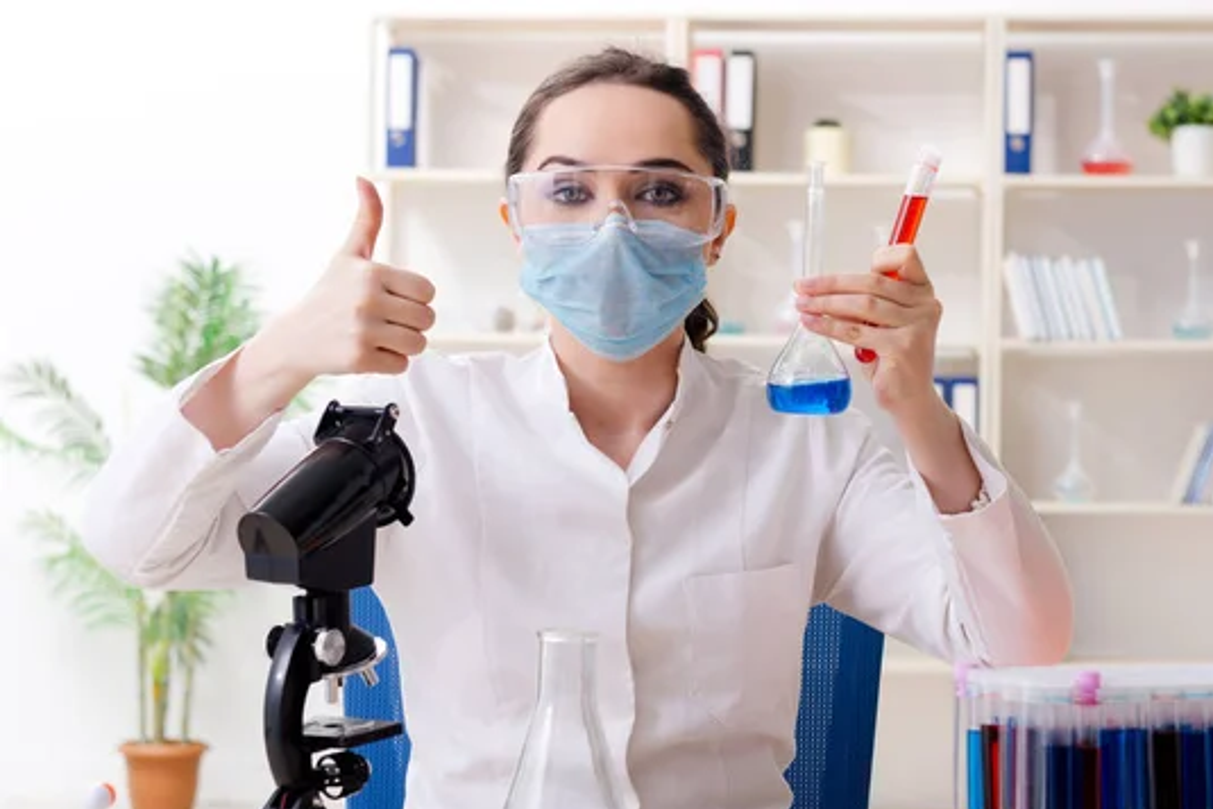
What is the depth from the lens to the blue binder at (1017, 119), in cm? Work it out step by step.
Edge pixels: (1019, 50), (1018, 173)
Actual size across the line of sight ≈ 31.7 cm
Size in pixels = √((1019 - 1018)² + (173 - 50)²) = 123 px
Focal length ≈ 1790 px
Distance from the camera = focal length · actual size / size in pixels = 1790 · 31.7 / 123 = 461.3 cm
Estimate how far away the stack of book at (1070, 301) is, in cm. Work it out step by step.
Edge pixels: (1008, 296), (1114, 296)
Actual size across the line of sight ≈ 27.5 cm
Size in pixels = 1114 - 1008 = 106 px
Distance from the camera = focal length · actual size / size in pixels = 1790 · 27.5 / 106 = 464.4 cm
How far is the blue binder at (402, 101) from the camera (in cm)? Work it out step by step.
Edge pixels: (402, 48), (400, 168)
Actual size across the line of sight ≈ 31.3 cm
Size in pixels = √((402 - 400)² + (168 - 48)²) = 120 px
Distance from the camera = focal length · actual size / size in pixels = 1790 · 31.3 / 120 = 466.9 cm
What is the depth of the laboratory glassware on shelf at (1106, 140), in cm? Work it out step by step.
Edge pixels: (1107, 58), (1107, 174)
Actual size across the line of sight ≈ 30.5 cm
Size in pixels = 174 - 58 = 116 px
Distance from the camera = focal length · actual size / size in pixels = 1790 · 30.5 / 116 = 470.6 cm
